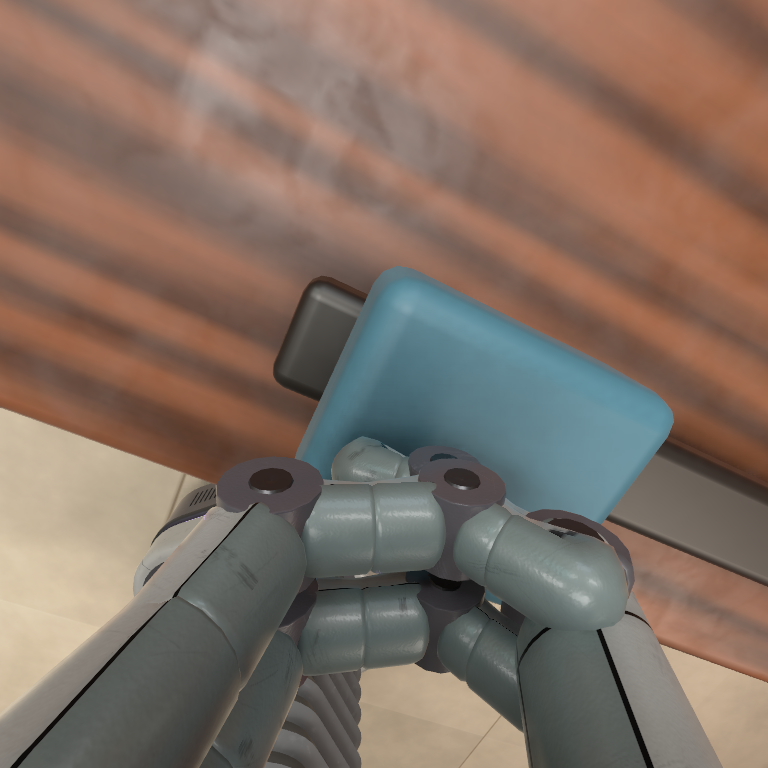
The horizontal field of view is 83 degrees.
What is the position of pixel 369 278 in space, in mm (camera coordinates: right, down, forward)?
(-7, -52, 213)

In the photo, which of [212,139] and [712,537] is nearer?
[212,139]

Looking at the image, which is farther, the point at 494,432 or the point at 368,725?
the point at 368,725

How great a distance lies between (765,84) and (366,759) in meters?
1.928

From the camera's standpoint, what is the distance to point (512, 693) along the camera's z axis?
0.072 m

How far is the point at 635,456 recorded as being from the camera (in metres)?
0.129

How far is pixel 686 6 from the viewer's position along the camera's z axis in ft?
0.592

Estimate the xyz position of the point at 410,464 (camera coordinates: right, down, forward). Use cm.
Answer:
(0.6, 1.9, 10.4)

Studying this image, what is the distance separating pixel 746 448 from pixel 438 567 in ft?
0.885

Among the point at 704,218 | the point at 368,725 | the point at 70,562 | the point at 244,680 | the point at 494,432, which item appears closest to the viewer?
the point at 244,680

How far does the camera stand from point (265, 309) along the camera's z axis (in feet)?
0.708

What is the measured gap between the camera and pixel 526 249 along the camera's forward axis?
211 mm

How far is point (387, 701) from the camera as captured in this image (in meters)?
1.389

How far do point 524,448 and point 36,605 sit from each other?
1583 mm

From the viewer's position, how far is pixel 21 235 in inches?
7.87

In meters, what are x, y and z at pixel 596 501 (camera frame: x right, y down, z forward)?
(0.066, 0.036, 0.134)

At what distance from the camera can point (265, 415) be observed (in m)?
0.235

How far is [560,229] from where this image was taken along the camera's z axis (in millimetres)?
209

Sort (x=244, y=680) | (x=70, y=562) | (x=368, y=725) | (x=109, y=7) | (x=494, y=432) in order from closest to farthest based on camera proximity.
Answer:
1. (x=244, y=680)
2. (x=494, y=432)
3. (x=109, y=7)
4. (x=70, y=562)
5. (x=368, y=725)

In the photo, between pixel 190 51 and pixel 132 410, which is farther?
pixel 132 410

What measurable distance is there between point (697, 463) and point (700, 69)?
17.5 centimetres

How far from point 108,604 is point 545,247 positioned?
147.4cm

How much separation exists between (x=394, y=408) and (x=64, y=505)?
1.302 metres
